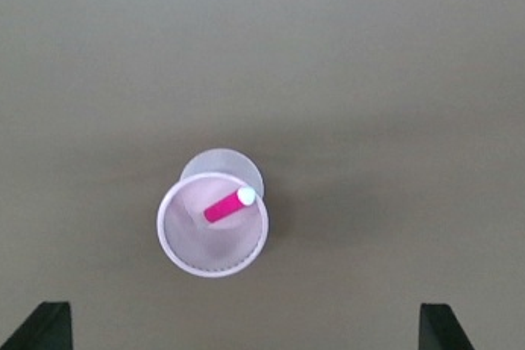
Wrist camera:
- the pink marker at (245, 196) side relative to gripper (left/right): left
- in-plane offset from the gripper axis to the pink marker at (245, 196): left: 2.2 centimeters and down: 4.6 centimeters
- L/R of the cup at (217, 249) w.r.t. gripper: left
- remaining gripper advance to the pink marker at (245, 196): 30.1 centimeters
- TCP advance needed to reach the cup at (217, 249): 35.0 centimeters
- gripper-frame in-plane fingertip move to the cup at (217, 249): left: 5.0 centimeters and down: 10.8 centimeters
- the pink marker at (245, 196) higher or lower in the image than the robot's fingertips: higher
